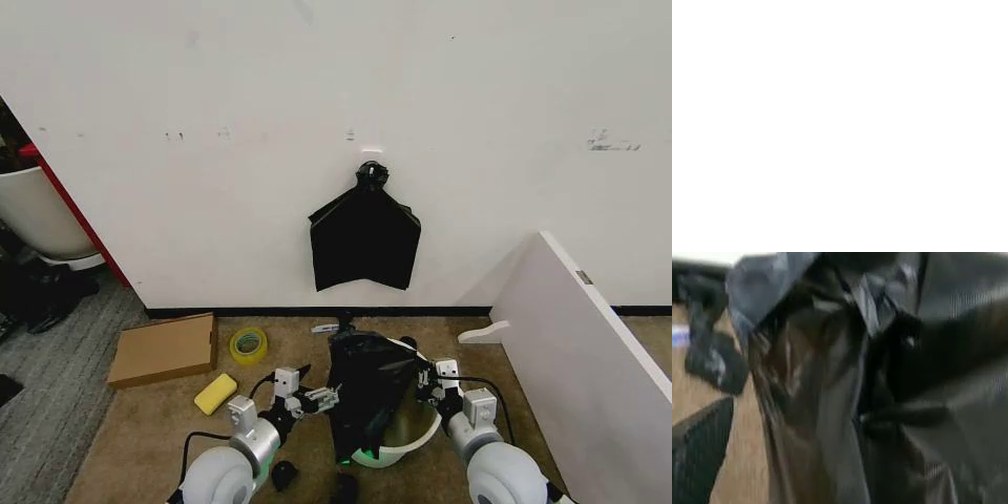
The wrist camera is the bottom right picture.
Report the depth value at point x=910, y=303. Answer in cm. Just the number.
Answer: 20.0
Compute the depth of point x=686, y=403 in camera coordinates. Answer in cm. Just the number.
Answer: 44.9
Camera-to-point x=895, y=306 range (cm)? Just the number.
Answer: 19.5
